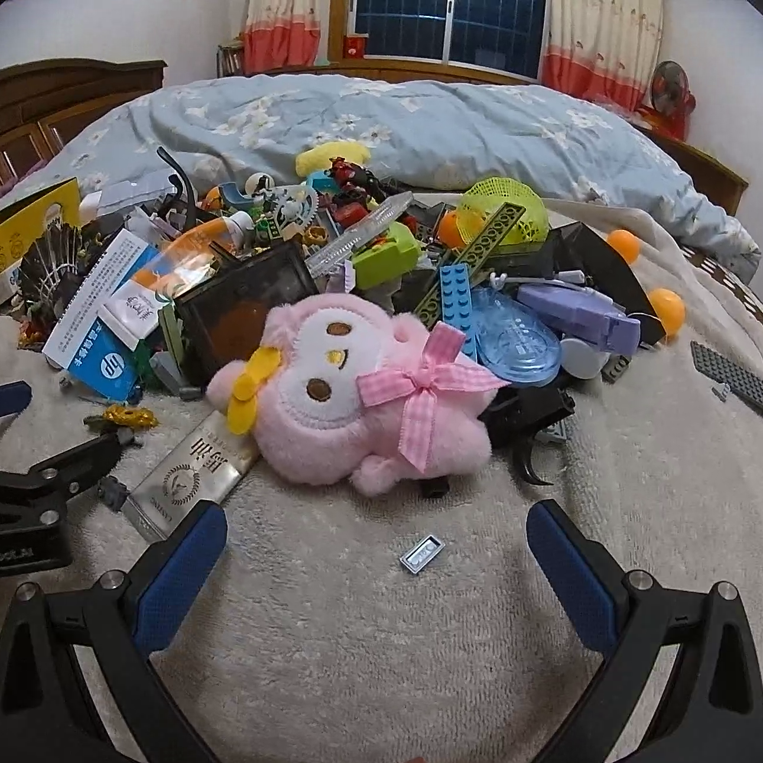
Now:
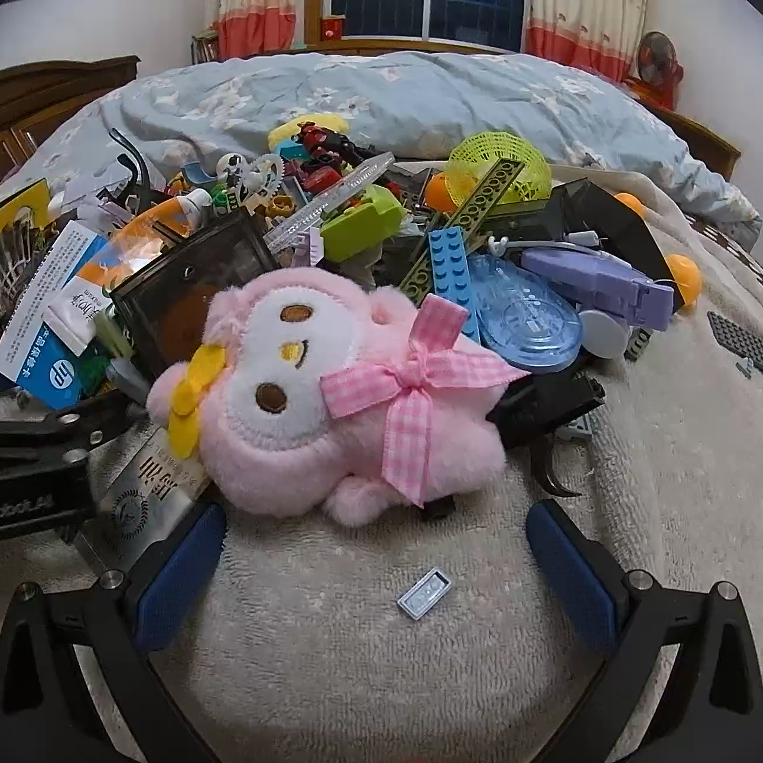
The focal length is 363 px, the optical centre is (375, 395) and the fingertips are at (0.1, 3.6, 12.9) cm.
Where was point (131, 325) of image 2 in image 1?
[188, 328]
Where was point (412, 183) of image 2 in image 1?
[427, 216]
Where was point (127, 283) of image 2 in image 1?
[189, 293]
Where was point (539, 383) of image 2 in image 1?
[522, 395]
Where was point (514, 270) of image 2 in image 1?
[510, 302]
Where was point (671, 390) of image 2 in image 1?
[644, 408]
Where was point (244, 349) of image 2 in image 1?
[296, 353]
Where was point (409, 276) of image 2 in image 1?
[422, 303]
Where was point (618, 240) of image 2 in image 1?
[602, 278]
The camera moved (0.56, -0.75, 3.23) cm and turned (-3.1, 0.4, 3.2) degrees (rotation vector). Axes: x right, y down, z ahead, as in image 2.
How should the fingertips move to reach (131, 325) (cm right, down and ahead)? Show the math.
Match in image 1: (188, 328)
Lens distortion: too large to triangulate
Depth ≈ 11.5 cm
Right of the camera ≈ -9.4 cm
Down from the camera ≈ -2.7 cm
Offset = (right, down, depth) − fingertips = (-9.4, -2.7, 11.5) − (0.1, 3.6, 12.9) = (-9.5, -6.3, -1.4) cm
Between the fingers? no
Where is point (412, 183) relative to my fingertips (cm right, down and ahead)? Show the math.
Match in image 1: (427, 216)
Lens distortion: too large to triangulate
Depth ≈ 26.1 cm
Right of the camera ≈ 3.1 cm
Down from the camera ≈ -17.5 cm
Offset = (right, down, depth) − fingertips = (3.1, -17.5, 26.1) − (0.1, 3.6, 12.9) = (3.0, -21.1, 13.2) cm
Between the fingers? no
